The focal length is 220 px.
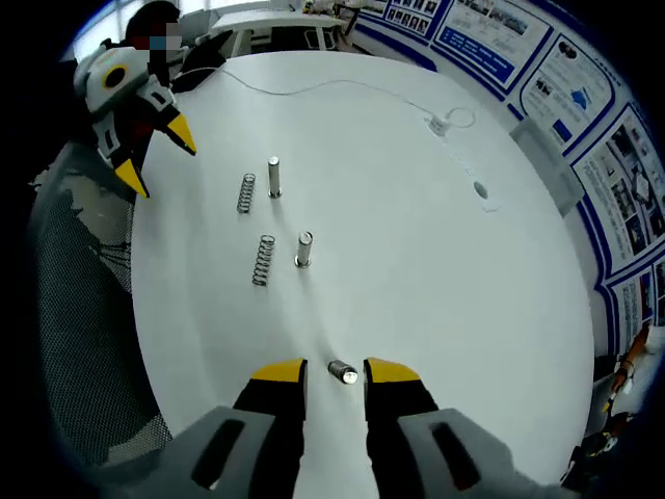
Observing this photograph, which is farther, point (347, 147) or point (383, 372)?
point (347, 147)

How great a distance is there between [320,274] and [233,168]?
7.52 inches

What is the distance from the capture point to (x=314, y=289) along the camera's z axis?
22.8 centimetres

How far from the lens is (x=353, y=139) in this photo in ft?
1.073

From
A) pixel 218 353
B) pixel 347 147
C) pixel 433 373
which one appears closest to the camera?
pixel 218 353

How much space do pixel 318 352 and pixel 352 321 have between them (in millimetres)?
49

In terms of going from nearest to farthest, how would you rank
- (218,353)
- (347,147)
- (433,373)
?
(218,353) → (433,373) → (347,147)

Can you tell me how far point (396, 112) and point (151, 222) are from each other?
0.502 meters

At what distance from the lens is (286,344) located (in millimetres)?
202

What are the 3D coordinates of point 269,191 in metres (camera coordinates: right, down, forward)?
(-0.084, -0.081, 0.257)

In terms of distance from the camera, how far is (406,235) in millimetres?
277

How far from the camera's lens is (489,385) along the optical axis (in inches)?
8.79

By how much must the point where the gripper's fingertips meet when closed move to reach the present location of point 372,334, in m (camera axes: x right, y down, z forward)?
(0.034, 0.021, 0.098)

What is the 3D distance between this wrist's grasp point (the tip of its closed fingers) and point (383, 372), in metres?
0.046

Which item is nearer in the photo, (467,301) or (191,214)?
(191,214)

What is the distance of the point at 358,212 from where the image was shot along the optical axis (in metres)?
0.275

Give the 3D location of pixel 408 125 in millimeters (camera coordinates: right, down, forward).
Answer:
(152, -278, 386)

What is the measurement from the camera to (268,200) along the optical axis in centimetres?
25.5

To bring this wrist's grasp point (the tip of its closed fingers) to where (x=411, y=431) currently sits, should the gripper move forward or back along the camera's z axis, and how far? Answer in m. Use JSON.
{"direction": "back", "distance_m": 0.082}

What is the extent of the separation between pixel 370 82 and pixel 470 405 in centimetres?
71.5

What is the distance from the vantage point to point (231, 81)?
35.6 cm

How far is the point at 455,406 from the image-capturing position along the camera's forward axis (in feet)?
0.673

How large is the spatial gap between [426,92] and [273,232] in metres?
0.667

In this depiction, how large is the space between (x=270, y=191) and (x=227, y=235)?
0.075m

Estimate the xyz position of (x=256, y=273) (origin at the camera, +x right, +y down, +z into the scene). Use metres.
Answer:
(-0.085, 0.018, 0.219)

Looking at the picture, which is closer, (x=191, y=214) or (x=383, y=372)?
(x=383, y=372)

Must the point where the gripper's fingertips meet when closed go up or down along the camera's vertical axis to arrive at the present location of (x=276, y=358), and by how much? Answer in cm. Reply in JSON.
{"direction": "down", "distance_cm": 3.8}
